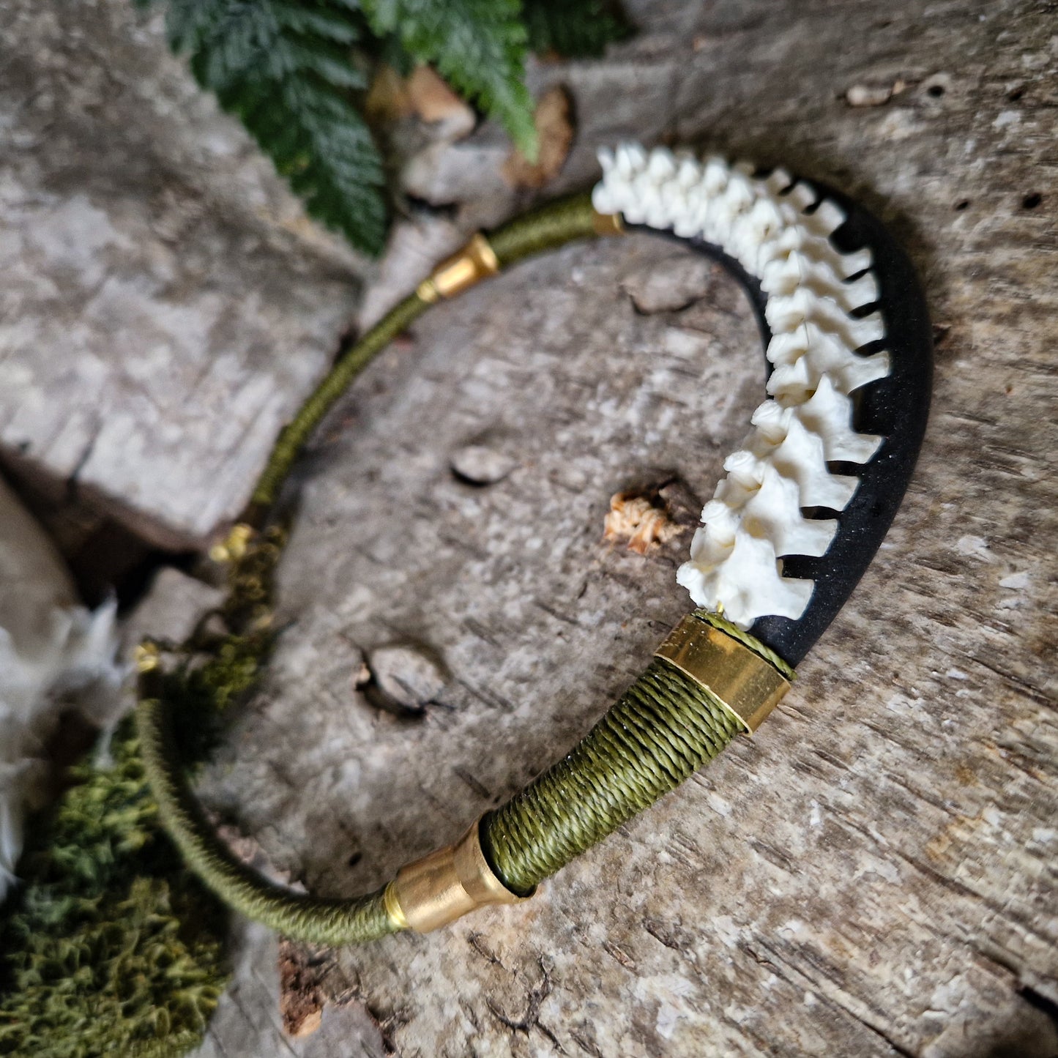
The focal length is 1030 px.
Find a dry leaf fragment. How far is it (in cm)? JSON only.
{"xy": [549, 142], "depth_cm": 20.9}
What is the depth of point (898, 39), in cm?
16.9
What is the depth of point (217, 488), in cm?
20.7
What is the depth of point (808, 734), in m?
0.133
